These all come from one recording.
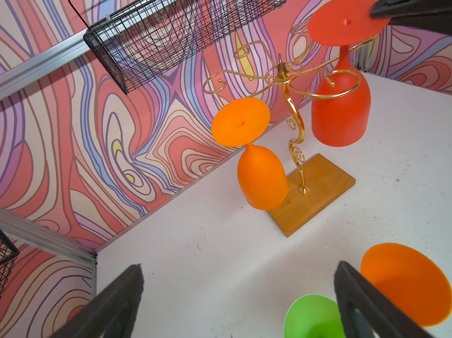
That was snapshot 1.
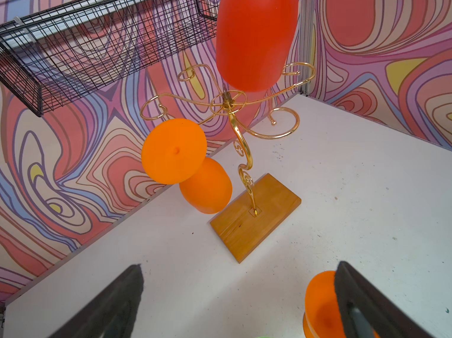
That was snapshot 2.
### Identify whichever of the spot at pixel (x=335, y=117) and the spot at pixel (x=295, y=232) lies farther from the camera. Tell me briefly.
Farther: the spot at pixel (x=335, y=117)

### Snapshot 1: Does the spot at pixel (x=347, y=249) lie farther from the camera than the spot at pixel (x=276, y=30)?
nope

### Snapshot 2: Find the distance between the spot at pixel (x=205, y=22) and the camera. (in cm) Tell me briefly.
About 52.7 centimetres.

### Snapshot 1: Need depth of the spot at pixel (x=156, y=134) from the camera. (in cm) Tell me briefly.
Depth: 59.5 centimetres.

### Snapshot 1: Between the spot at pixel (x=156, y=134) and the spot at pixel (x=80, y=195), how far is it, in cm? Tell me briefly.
About 27.1 centimetres, straight-line.

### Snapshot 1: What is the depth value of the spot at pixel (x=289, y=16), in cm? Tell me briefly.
Depth: 58.3 centimetres.

